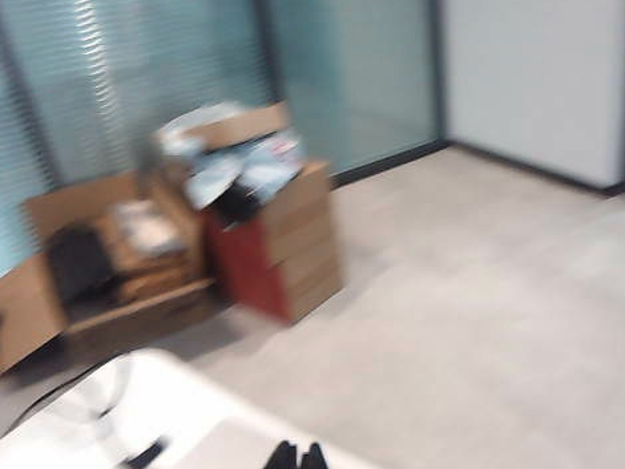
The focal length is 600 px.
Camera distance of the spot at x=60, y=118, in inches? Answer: Approximately 83.7 inches.
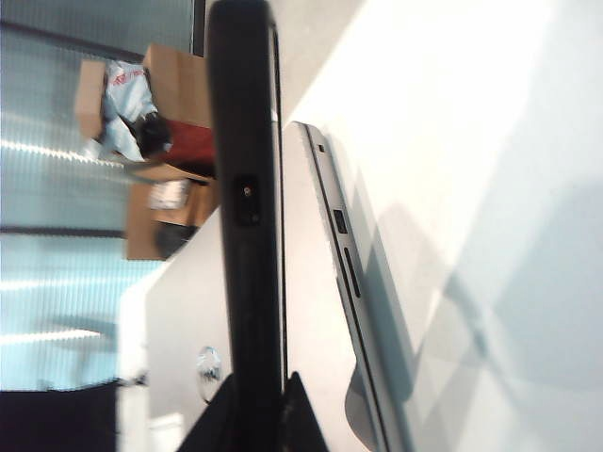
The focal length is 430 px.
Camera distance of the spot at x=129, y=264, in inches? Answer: Approximately 84.7 inches.
